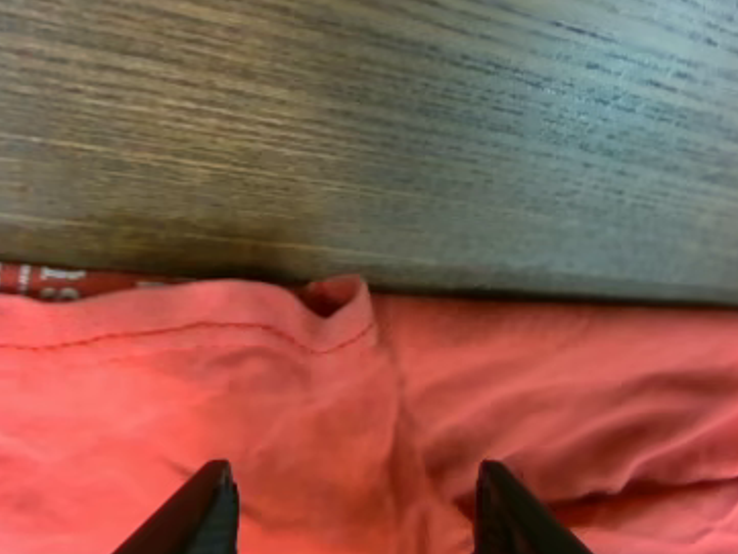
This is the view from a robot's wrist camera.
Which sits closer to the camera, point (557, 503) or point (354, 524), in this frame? point (354, 524)
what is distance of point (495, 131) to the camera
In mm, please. 140
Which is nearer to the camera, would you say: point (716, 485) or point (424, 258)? point (424, 258)
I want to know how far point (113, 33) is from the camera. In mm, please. 107
